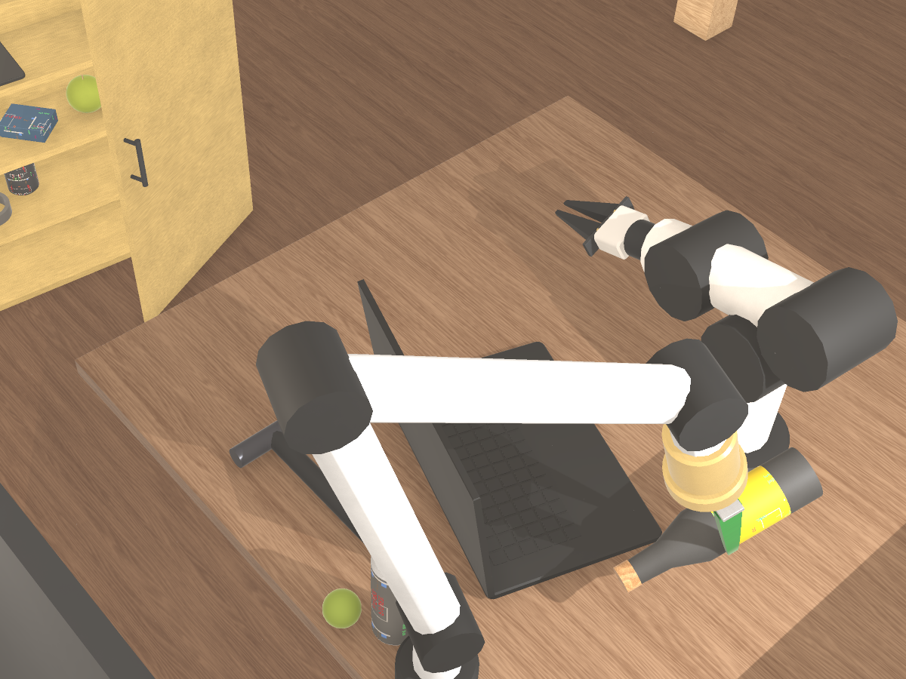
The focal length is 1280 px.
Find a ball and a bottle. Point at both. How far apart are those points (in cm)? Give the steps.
Ball: pixel (341, 608), depth: about 137.2 cm
Bottle: pixel (701, 530), depth: about 133.0 cm
Offset in the image plane: about 38.8 cm
Depth offset = 137.2 - 133.0 = 4.2 cm
Straight-line distance = sqrt(offset in the image plane^2 + depth offset^2) = sqrt(38.8^2 + 4.2^2) = 39.0 cm
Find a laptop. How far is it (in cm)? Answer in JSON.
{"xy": [524, 487], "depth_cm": 152.4}
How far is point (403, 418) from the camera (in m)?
0.97
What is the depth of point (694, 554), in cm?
133.5
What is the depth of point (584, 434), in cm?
158.3
